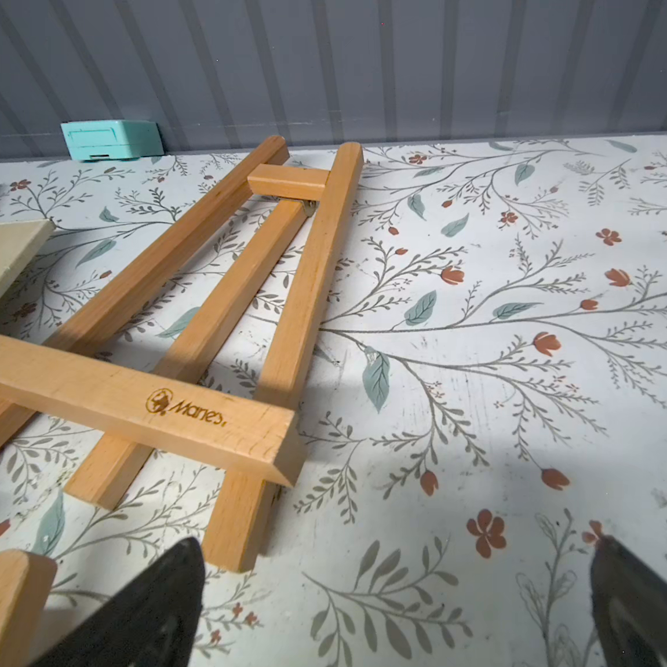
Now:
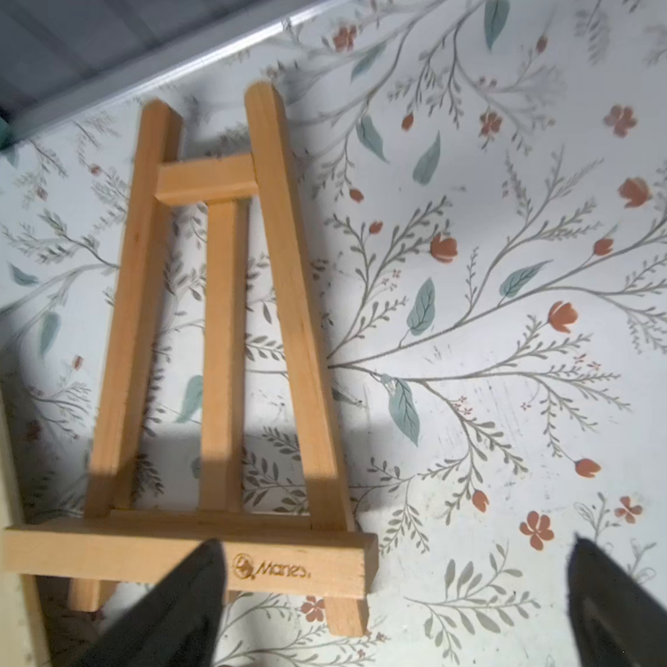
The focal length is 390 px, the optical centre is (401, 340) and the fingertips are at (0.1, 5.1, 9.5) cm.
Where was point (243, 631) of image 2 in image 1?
[86, 561]
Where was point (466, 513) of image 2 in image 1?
[410, 491]
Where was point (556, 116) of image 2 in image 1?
[559, 224]
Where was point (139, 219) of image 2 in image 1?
[227, 185]
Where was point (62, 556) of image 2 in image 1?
out of view
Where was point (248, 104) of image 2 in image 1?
[339, 151]
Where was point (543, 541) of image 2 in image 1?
[491, 548]
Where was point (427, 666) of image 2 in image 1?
out of view
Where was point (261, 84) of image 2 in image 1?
[354, 143]
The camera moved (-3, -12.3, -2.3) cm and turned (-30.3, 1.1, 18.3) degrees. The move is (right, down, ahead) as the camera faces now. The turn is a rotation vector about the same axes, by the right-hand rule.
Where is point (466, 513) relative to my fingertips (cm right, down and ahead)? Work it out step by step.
Match in image 1: (410, 491)
Lens distortion: small
With the camera's turn undone = (410, 491) rotated by (30.3, -1.1, -18.3) degrees = (414, 272)
Shift in y = 272 - 513 = -241 px
Pixels from centre = 272 - 340 = -68 px
Depth = (focal length * move down - pixels from centre * move ahead) / shift = (390 * (-12.3) - (-68) * (-2.3)) / (-241) = (-4797 - 156.4) / (-241) = -4953.4 / (-241) = 20.6 cm
Right of the camera ~ 3.4 cm
Down from the camera ~ 8.5 cm
From the fingertips = (right, down, depth) - fingertips = (3.4, 8.5, 20.6) - (0.1, 5.1, 9.5) = (3.3, 3.4, 11.1) cm
Would closing now pinch that exact spot? no
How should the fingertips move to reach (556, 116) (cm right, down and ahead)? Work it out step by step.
Match in image 1: (559, 224)
Lens distortion: small
With the camera's turn undone = (559, 224) rotated by (30.3, -1.1, -18.3) degrees = (513, -145)
Shift in y = -145 - 116 = -261 px
Pixels from centre = -145 - 340 = -485 px
Depth = (focal length * move down - pixels from centre * move ahead) / shift = (390 * (-12.3) - (-485) * (-2.3)) / (-261) = (-4797 - 1115.5) / (-261) = -5912.5 / (-261) = 22.7 cm
Right of the camera ~ 9.0 cm
Down from the camera ~ -12.2 cm
From the fingertips = (right, down, depth) - fingertips = (9.0, -12.2, 22.7) - (0.1, 5.1, 9.5) = (8.9, -17.3, 13.2) cm
Would closing now pinch that exact spot? no
